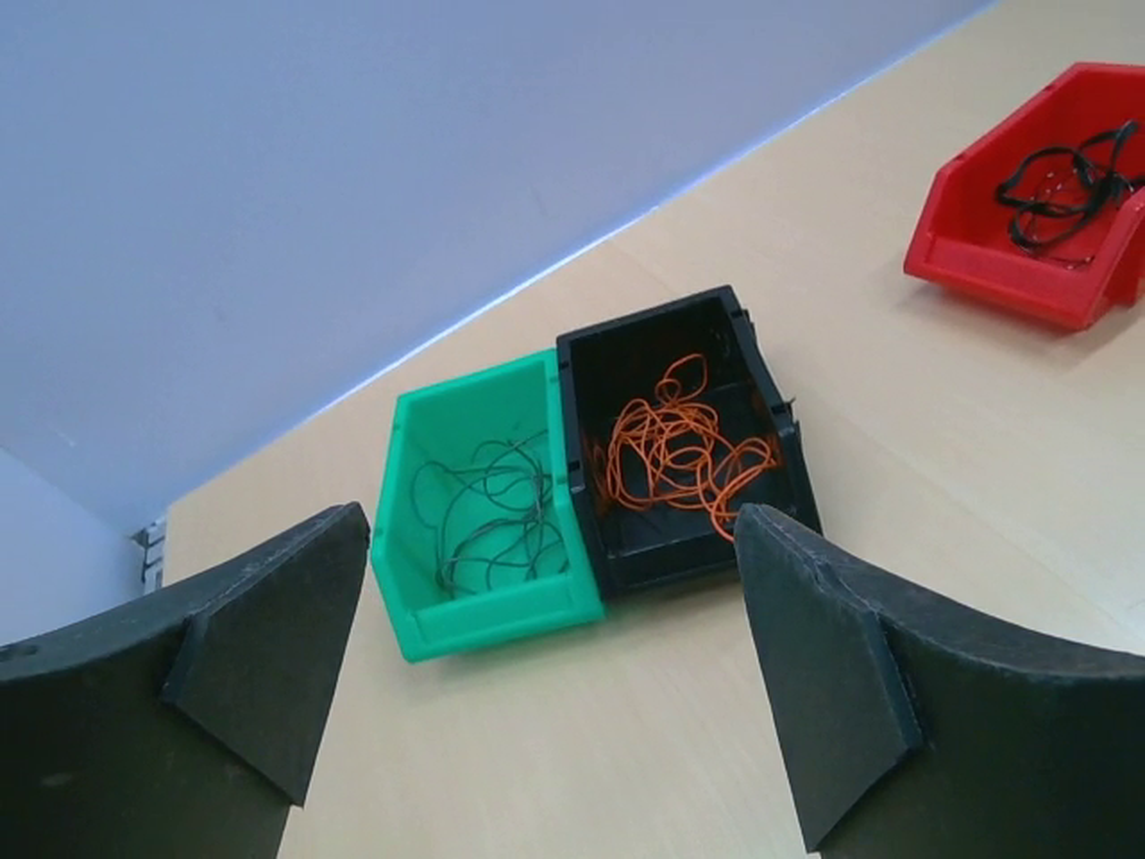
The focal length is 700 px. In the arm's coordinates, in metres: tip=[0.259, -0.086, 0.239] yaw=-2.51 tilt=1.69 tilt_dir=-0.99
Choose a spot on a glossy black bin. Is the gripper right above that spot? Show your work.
Glossy black bin: pixel (614, 362)
Spot straight below the gripper: (759, 838)
Offset right in the picture ≈ -0.031 m
Offset up in the picture ≈ 0.268 m
Picture right, in the arm's axes = (cos(yaw), sin(yaw)) = (cos(-2.51), sin(-2.51)) = (-0.807, -0.590)
Picture up, in the arm's axes = (-sin(yaw), cos(yaw)) = (0.590, -0.807)
Move = offset right × picture right + offset up × picture up = -0.031 × (-0.807, -0.590) + 0.268 × (0.590, -0.807) = (0.183, -0.198) m
Target = tip + move = (0.259, -0.086) + (0.183, -0.198) = (0.442, -0.284) m
Distance to move = √(0.183² + (-0.198)²) = 0.270 m
Lined up (within 0.02 m)? 0.270 ≥ 0.02, so no
